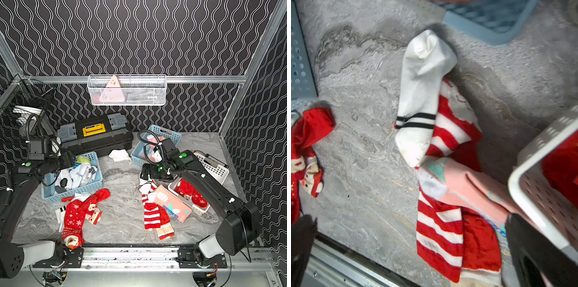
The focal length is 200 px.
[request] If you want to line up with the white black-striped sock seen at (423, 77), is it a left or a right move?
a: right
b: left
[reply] a
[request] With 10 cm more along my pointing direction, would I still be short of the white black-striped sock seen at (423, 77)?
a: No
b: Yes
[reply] b
